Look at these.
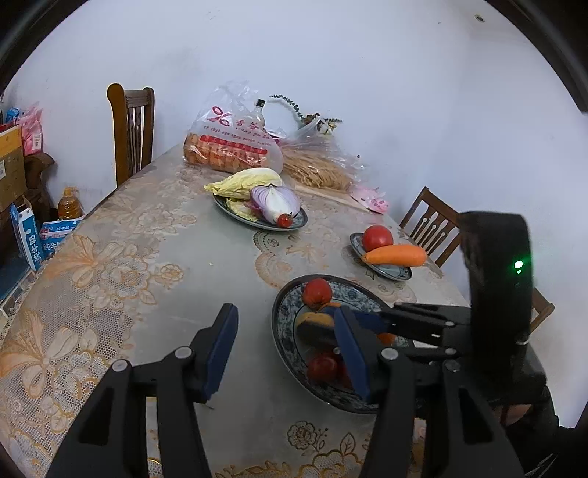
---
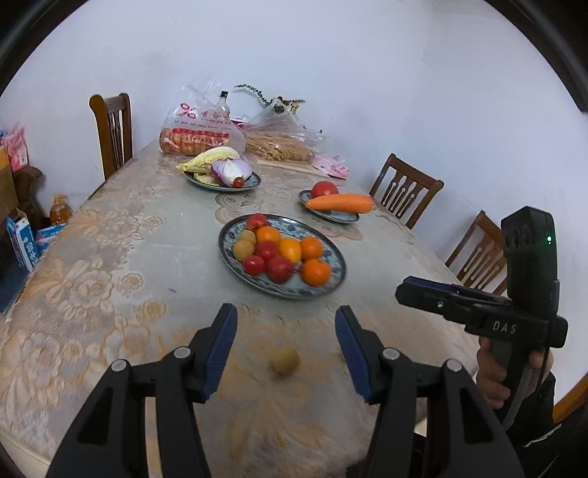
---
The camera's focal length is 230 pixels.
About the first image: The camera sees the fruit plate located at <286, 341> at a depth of 7.3 in.
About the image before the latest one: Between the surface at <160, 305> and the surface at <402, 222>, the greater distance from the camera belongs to the surface at <402, 222>.
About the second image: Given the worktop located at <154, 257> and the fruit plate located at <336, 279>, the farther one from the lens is the fruit plate.
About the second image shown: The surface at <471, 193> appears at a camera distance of 35.9 in.
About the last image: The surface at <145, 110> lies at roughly 34.0 in from the camera.
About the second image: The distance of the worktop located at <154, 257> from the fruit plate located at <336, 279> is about 9.0 in.
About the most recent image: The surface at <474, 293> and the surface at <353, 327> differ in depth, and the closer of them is the surface at <353, 327>.
